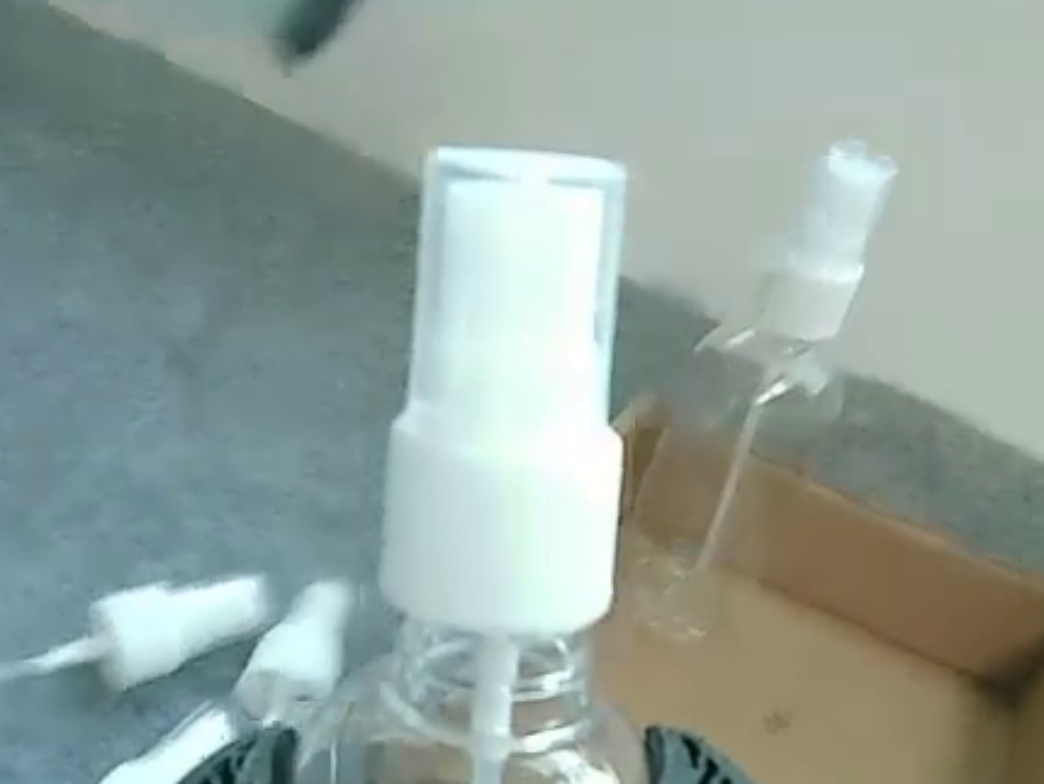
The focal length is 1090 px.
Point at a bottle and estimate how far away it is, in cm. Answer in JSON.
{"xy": [755, 398], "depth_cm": 29.0}
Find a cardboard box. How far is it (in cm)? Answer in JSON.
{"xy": [911, 690], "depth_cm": 33.8}
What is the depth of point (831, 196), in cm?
25.2
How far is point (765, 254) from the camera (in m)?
0.487
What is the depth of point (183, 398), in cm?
38.3
